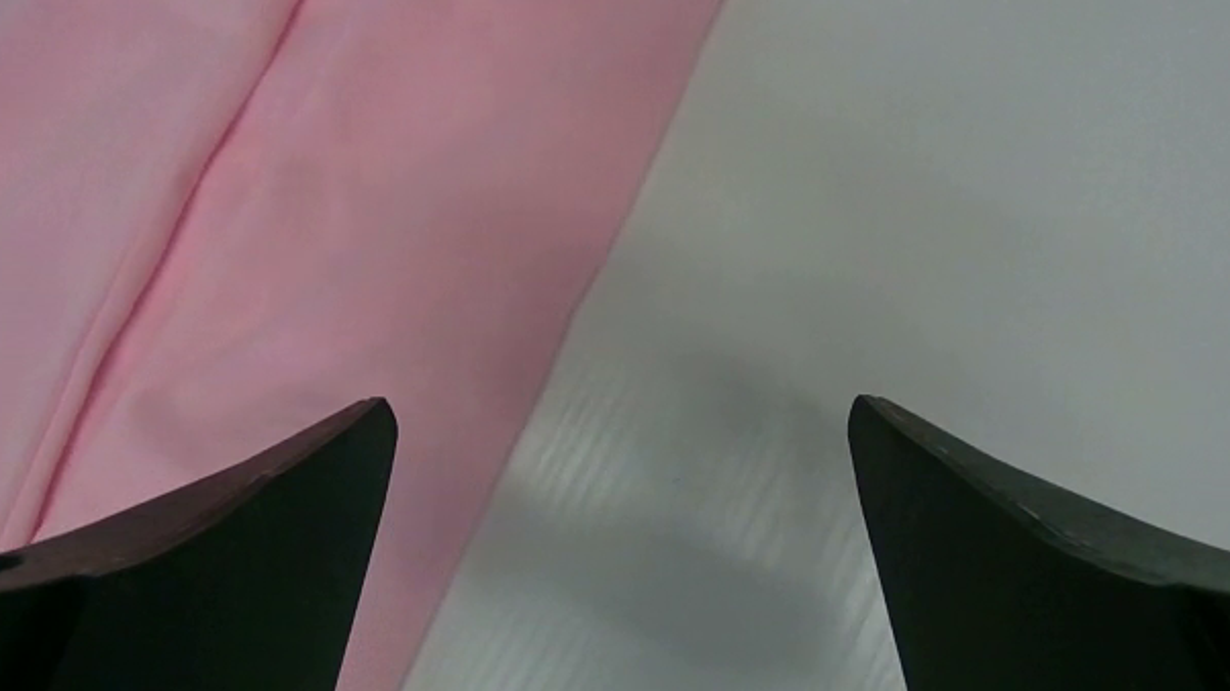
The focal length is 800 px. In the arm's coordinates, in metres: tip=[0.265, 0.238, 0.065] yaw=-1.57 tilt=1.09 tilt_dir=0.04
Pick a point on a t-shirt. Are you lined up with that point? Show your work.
T-shirt: at (276, 90)
Spot straight below the gripper: (636, 439)
Offset right in the picture ~ -0.101 m
Offset up in the picture ~ 0.097 m
Picture right, in the arm's axes = (cos(yaw), sin(yaw)) = (cos(-1.57), sin(-1.57)) = (0.001, -1.000)
Picture up, in the arm's axes = (-sin(yaw), cos(yaw)) = (1.000, 0.001)
Move = offset right * picture right + offset up * picture up = -0.101 * (0.001, -1.000) + 0.097 * (1.000, 0.001) = (0.097, 0.101) m
Goal = tip + move = (0.265, 0.238) + (0.097, 0.101) = (0.362, 0.339) m
Length of the move = sqrt(0.097**2 + 0.101**2) = 0.140 m
Lined up (within 0.02 m)? 0.140 >= 0.02, so no
